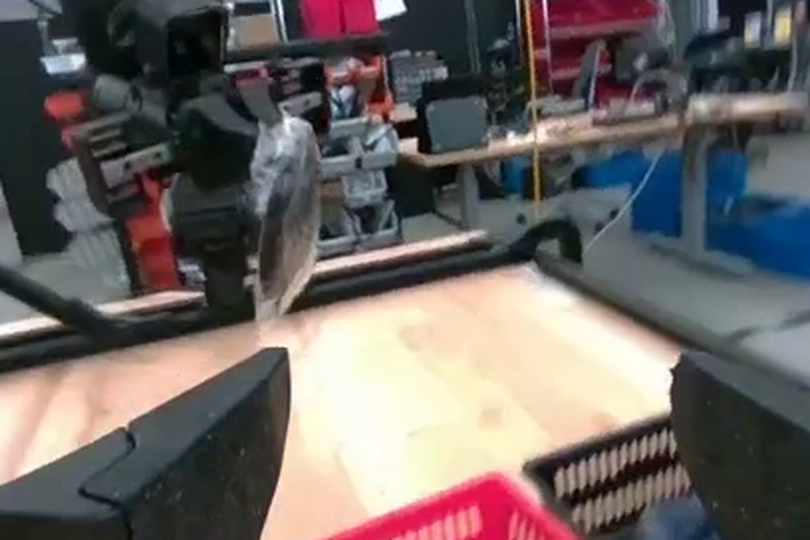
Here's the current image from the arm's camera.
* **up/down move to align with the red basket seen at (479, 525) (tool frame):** down by 176 millimeters
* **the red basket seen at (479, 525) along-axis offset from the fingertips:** 154 millimeters
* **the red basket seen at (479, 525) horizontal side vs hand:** right
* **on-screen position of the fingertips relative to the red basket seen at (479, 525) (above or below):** above
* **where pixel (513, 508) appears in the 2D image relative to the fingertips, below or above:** below
